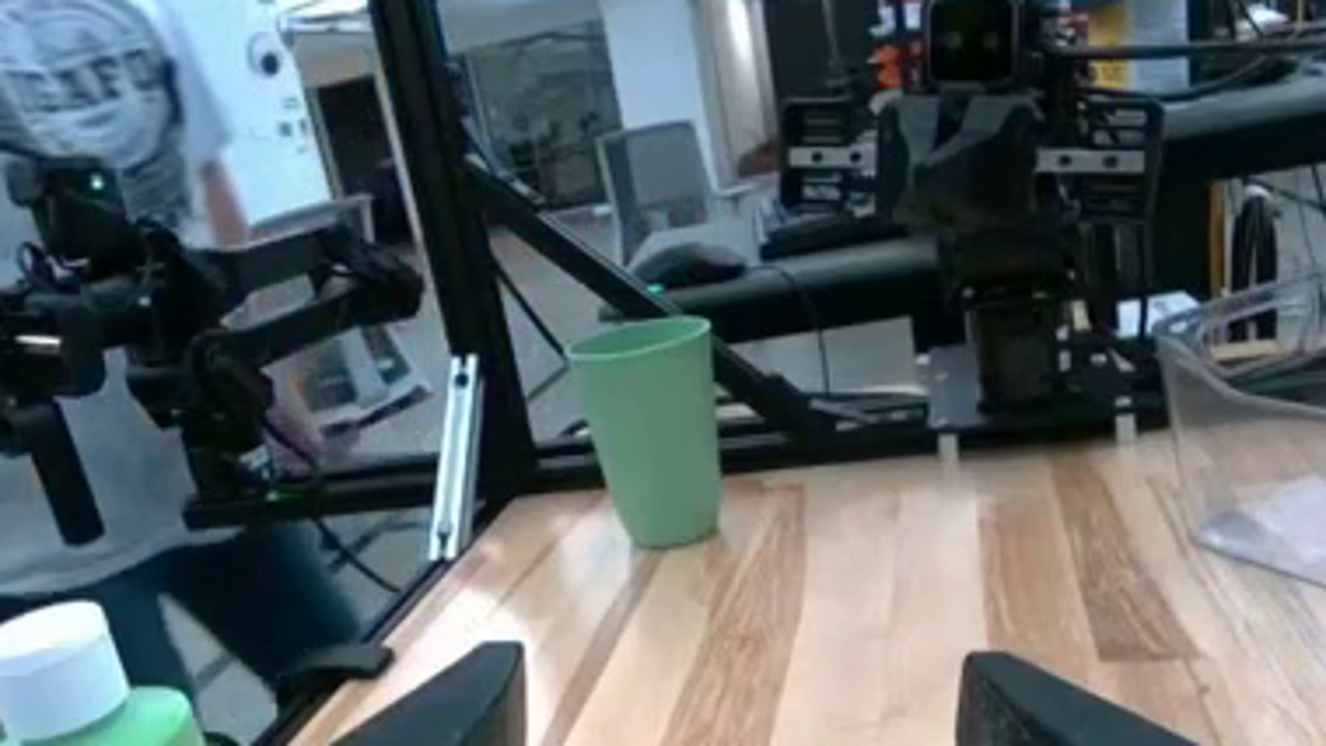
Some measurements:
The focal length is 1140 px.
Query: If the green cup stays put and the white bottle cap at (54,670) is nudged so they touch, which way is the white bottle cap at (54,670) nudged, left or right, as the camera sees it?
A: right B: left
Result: A
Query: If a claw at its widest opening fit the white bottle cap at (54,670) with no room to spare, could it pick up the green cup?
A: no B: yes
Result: A
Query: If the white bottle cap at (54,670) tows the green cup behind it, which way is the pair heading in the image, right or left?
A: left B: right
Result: A
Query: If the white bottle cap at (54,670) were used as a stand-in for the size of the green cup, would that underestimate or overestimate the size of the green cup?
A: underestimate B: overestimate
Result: A
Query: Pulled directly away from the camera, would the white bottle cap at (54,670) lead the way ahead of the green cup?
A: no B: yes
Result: A
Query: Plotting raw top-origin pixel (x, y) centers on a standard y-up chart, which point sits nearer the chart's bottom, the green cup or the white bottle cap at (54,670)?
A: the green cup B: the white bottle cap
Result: A
